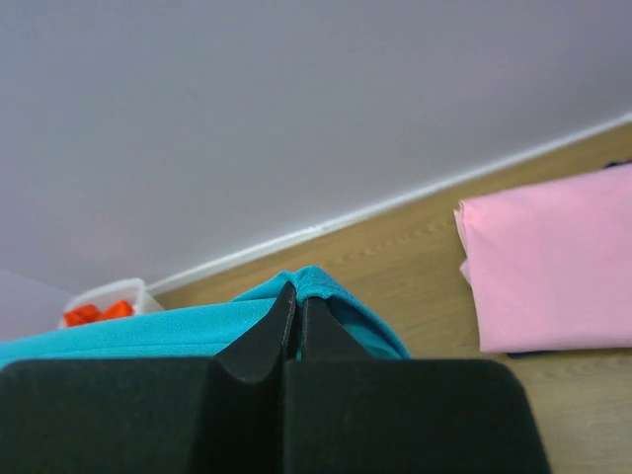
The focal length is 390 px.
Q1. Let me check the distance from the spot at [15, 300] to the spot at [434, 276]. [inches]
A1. 34.1

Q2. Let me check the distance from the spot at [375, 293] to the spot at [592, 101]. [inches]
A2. 15.6

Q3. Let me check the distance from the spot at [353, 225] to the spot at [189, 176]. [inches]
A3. 11.2

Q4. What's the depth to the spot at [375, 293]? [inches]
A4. 23.6

